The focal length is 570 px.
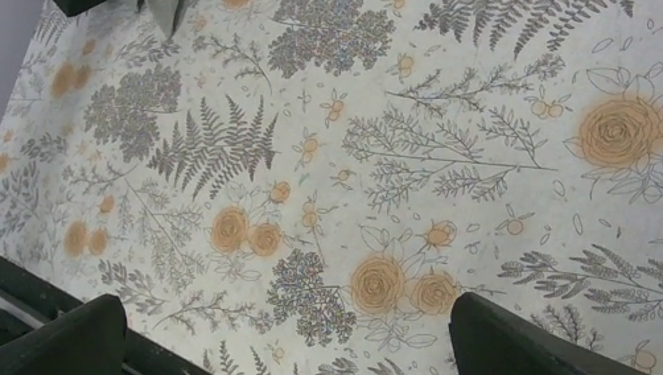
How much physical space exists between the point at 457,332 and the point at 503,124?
257mm

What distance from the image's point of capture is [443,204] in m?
0.383

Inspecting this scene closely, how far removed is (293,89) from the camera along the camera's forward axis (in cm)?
48.2

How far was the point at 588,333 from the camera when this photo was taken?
31.6 centimetres

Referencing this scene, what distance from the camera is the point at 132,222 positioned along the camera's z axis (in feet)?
1.777

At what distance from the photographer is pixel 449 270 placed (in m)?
0.367

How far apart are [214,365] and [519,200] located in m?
0.260

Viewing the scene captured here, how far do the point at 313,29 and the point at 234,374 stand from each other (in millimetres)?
288

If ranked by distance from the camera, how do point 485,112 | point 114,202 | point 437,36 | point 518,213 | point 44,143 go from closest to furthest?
point 518,213 → point 485,112 → point 437,36 → point 114,202 → point 44,143

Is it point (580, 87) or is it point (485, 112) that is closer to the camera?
point (580, 87)

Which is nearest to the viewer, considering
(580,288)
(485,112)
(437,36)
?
(580,288)

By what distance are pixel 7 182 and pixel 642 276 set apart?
0.689 meters

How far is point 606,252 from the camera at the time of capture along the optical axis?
32.4 centimetres

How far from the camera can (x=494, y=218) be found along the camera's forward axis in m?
0.362

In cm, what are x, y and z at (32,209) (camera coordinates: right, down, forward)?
(-35.1, 2.5, 64.4)

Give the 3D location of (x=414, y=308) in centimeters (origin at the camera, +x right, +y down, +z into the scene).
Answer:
(5.3, 7.9, 37.1)

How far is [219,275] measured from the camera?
46.4cm

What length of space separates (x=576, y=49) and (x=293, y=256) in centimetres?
23.4

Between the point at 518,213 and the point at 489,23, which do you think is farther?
the point at 489,23

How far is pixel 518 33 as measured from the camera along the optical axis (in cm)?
39.2

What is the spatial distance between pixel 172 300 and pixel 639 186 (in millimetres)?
360

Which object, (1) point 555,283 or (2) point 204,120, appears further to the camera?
(2) point 204,120

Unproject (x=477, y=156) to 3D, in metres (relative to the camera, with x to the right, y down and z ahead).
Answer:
(0.094, -0.019, 0.381)
